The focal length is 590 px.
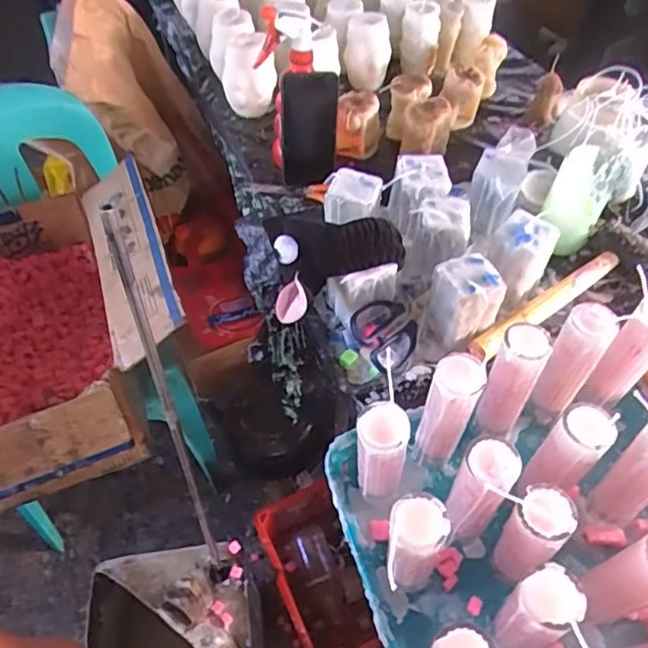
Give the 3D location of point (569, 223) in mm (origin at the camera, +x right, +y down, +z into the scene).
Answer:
(310, -126, 747)

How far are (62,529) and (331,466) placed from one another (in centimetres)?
98.1

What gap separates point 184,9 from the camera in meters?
1.077

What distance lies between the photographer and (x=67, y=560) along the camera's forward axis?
130.3 cm

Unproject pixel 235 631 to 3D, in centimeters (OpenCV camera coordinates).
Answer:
(-13.1, 45.4, 87.5)

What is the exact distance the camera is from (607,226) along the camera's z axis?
74.8 centimetres

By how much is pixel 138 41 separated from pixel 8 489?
73.0cm

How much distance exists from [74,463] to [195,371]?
0.611 meters

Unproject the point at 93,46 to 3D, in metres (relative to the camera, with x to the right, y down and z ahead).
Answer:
(-0.388, -0.466, 0.997)

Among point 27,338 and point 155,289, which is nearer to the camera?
point 155,289

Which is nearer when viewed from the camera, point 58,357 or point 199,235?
point 58,357

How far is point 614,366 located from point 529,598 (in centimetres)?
28.0

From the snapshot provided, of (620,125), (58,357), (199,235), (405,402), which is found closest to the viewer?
(405,402)

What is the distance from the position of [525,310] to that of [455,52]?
0.573 meters

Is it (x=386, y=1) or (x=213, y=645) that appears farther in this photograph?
(x=386, y=1)

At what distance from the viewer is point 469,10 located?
1003 mm

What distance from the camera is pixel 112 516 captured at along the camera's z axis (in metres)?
1.365

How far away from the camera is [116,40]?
1.011 metres

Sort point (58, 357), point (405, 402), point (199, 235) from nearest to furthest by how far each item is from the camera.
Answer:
point (405, 402)
point (58, 357)
point (199, 235)

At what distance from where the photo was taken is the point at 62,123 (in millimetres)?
975

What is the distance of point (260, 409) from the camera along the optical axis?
1343mm

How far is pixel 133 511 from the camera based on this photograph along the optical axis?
1372 mm

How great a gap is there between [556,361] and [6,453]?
2.230 feet
